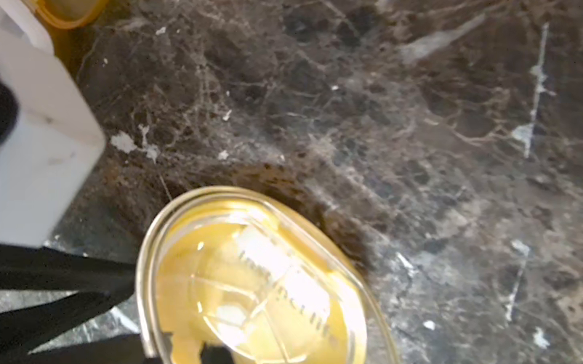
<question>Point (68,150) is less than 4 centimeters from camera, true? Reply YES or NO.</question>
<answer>NO</answer>
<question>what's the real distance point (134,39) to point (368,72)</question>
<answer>8.1 centimeters</answer>
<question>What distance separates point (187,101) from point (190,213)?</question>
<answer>3.7 centimeters</answer>
